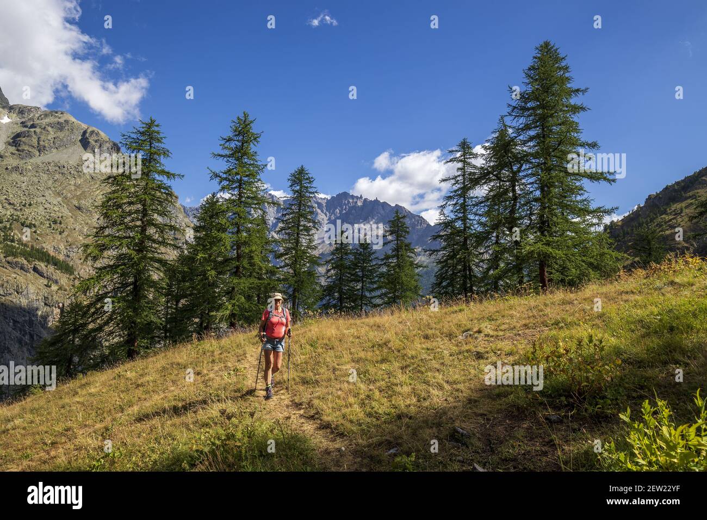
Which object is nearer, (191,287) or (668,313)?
(668,313)

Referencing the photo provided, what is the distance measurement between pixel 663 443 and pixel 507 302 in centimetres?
907

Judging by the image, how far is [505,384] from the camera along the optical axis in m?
5.69

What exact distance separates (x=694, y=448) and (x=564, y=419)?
2.26 metres

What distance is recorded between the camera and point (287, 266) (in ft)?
75.0

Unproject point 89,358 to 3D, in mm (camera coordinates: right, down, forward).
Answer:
(-19650, 7306, 21469)

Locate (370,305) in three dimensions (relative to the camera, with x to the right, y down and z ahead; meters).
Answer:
(1.76, 4.88, 30.64)

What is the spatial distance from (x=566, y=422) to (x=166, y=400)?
9.76 m

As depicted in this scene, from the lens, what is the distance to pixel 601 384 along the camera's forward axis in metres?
4.57

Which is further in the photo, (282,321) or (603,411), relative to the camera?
(282,321)

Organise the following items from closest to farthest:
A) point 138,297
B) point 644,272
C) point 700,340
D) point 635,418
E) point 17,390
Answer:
1. point 635,418
2. point 700,340
3. point 644,272
4. point 138,297
5. point 17,390

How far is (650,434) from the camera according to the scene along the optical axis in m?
2.60

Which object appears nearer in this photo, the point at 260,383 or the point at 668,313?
the point at 668,313

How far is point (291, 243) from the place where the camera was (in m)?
23.4

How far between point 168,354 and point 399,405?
497 inches

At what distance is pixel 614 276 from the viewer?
11547 mm

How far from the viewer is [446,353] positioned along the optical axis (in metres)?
7.65

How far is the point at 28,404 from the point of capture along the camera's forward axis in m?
12.0

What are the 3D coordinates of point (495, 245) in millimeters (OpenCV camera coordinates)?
(7589, -772, 15453)

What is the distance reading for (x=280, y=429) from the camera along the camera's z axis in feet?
17.8

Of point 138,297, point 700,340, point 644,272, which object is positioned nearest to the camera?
point 700,340

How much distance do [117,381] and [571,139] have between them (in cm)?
2232

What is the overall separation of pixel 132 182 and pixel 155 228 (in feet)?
9.06
